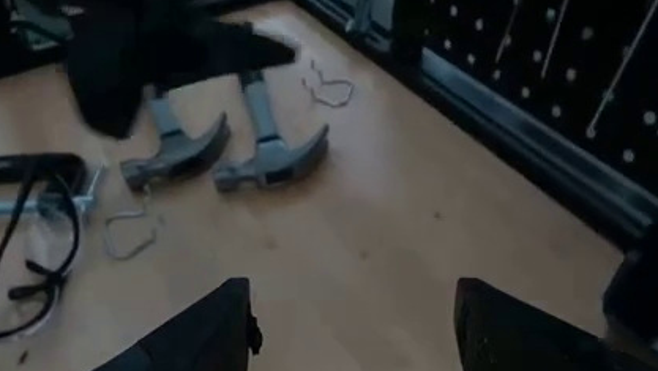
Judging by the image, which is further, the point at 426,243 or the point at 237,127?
the point at 237,127

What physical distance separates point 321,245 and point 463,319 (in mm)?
287

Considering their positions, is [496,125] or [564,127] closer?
[564,127]

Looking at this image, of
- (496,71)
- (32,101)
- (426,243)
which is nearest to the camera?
(426,243)

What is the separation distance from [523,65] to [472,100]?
68mm

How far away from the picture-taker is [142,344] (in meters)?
0.07

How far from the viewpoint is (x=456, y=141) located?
1.562 ft

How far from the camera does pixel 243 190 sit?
42.8 cm

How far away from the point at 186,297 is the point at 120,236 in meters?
0.09

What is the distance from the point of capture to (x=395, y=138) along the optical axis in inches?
18.92

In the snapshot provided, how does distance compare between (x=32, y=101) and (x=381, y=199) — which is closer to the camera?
(x=381, y=199)

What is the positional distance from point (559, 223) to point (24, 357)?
0.39m

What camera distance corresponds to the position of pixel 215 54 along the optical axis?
0.861 feet

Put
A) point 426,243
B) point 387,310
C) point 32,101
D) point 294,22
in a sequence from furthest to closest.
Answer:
point 294,22 > point 32,101 > point 426,243 > point 387,310

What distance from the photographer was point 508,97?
17.78 inches

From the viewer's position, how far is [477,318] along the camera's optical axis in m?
0.09

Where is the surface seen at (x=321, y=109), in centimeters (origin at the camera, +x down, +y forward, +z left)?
(-7.5, 51.6, 0.9)

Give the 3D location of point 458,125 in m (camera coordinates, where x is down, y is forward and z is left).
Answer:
(-0.056, 0.493, -0.121)

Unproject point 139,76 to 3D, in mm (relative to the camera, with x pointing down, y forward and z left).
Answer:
(-52, 241, 91)

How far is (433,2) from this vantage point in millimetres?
492

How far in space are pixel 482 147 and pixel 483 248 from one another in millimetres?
122

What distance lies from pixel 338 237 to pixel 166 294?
0.13m

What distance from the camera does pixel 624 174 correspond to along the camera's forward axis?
1.251 feet
